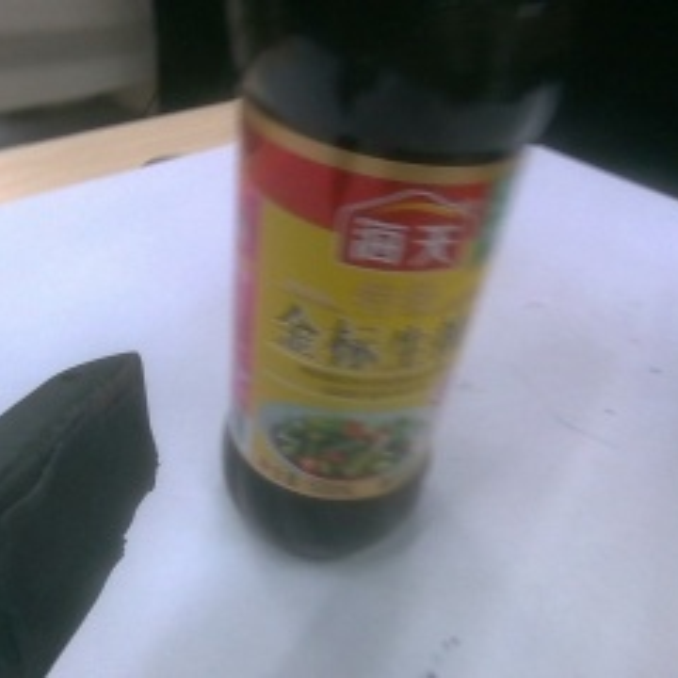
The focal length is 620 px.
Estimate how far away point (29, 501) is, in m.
0.061
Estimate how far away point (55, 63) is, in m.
1.425
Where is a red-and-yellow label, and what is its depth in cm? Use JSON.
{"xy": [365, 230], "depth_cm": 11.4}
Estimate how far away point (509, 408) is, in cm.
25.8
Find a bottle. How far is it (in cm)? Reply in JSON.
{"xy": [402, 91], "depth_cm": 9.7}
